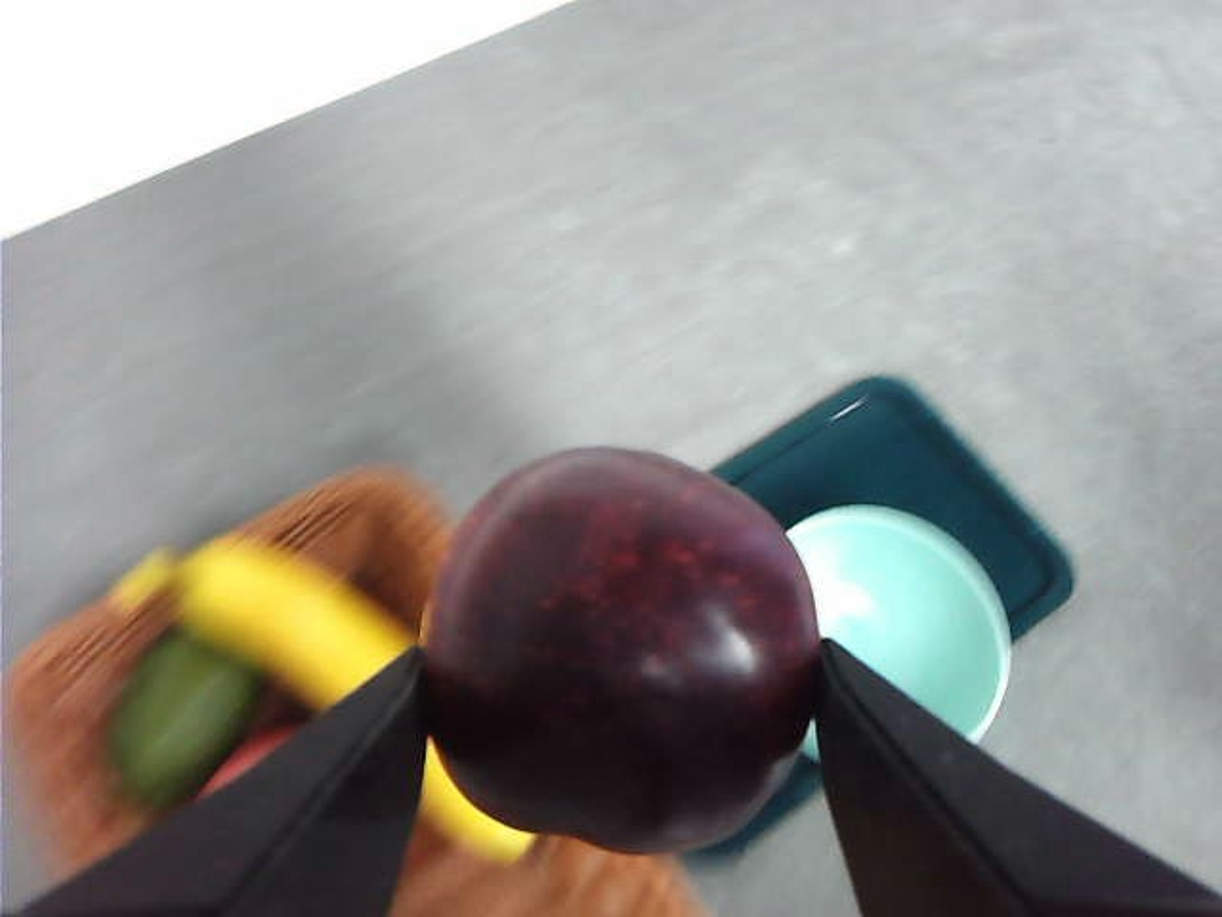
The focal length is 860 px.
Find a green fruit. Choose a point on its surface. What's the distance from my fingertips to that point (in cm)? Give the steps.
Where the fingertips would meet: at (632, 668), depth ≈ 12.3 cm
Green fruit: at (188, 702), depth ≈ 35.6 cm
Forward = object depth − fingertip depth = 35.6 − 12.3 = 23.3 cm
Right of the fingertips ≈ -18.0 cm
Down from the fingertips ≈ 6.9 cm
Total distance = √(forward² + right² + down²) = √(23.3² + (-18.0)² + 6.9²) = 30.2 cm
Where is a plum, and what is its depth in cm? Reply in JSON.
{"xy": [621, 635], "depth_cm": 9.7}
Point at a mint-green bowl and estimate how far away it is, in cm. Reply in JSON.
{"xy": [905, 600], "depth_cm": 43.8}
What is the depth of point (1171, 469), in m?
0.511
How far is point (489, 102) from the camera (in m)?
0.598
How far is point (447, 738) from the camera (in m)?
0.109
